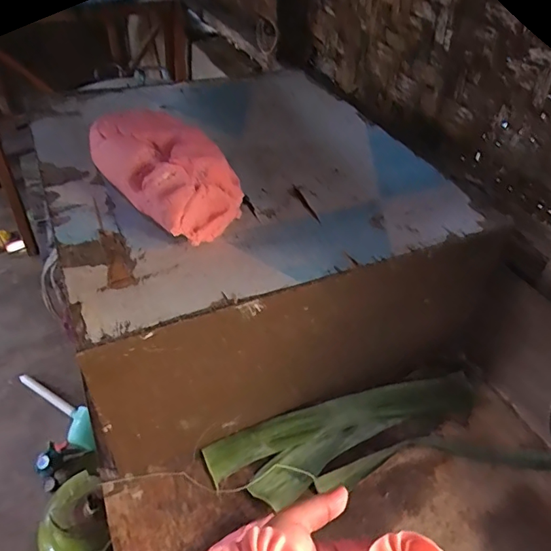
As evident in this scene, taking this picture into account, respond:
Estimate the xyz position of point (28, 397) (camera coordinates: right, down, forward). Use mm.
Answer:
(-781, 386, 1507)

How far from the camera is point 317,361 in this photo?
0.59 m

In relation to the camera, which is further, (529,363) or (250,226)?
(529,363)

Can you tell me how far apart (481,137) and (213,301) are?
629 millimetres

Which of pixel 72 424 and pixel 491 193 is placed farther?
pixel 72 424

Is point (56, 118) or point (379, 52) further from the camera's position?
point (379, 52)

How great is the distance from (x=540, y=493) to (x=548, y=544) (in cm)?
6.3

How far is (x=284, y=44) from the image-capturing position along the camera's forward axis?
48.72 inches

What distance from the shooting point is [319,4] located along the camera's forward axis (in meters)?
1.14

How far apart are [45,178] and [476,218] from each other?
1.851 ft

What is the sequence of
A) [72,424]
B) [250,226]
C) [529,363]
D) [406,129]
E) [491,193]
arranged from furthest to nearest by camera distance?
[72,424] → [406,129] → [491,193] → [529,363] → [250,226]

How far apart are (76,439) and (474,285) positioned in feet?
3.88

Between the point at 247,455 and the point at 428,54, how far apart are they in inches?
30.47

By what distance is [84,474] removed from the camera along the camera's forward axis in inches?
45.39

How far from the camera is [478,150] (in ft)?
2.80

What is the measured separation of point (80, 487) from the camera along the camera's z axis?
1.10 metres

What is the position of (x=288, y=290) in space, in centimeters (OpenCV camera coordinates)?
(1.3, 1.6, 48.7)

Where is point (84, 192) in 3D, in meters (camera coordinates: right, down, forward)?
(-0.239, -0.104, 0.597)

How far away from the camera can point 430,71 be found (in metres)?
0.90

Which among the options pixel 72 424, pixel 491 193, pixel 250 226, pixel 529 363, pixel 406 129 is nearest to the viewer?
pixel 250 226

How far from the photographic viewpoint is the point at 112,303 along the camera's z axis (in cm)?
46.6

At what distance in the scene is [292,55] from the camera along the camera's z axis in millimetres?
1266

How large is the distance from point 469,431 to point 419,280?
9.38 inches
